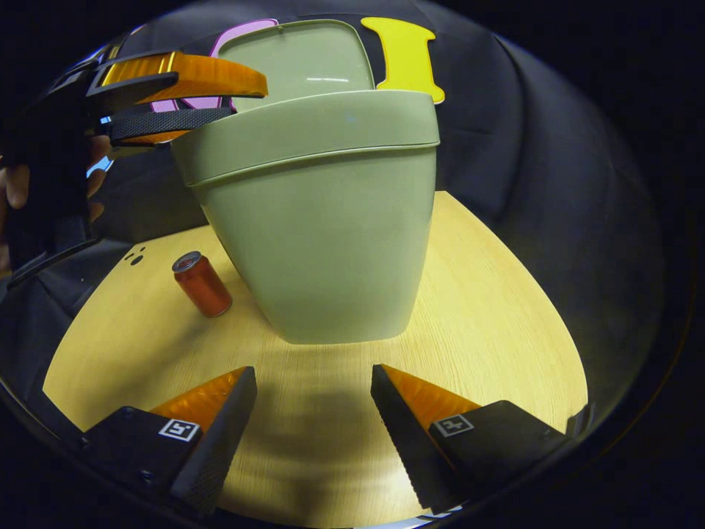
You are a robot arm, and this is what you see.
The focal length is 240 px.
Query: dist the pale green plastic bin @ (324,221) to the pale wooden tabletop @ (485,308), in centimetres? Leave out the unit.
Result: 28.2
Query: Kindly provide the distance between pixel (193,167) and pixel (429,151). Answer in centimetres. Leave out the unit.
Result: 16.1
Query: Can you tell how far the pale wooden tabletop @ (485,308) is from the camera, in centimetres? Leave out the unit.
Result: 30.6
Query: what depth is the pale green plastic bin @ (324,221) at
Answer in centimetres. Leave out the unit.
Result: 16.5
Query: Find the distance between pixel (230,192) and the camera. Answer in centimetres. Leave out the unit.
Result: 14.1
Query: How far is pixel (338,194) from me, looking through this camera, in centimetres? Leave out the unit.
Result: 15.0
